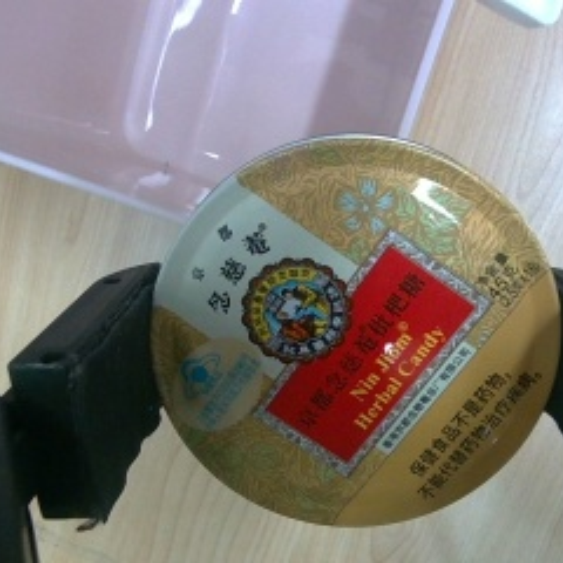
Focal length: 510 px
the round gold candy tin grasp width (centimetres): 6.8
